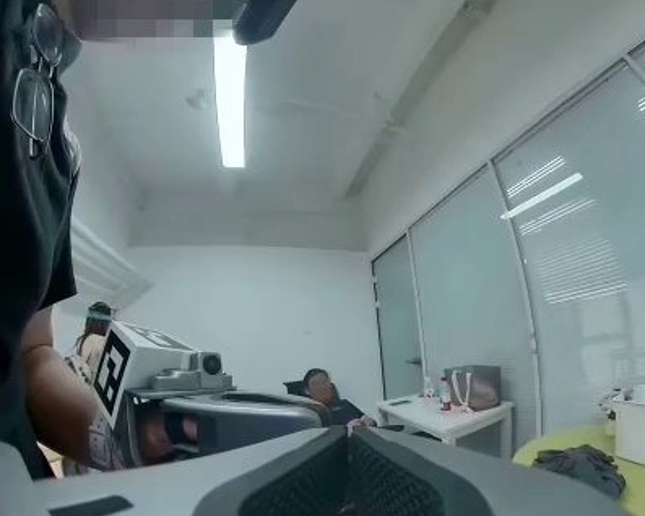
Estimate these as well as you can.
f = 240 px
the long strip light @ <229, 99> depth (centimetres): 154
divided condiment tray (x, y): Not found.
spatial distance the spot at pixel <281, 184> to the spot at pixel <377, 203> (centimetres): 132
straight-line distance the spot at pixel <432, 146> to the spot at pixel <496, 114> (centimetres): 72
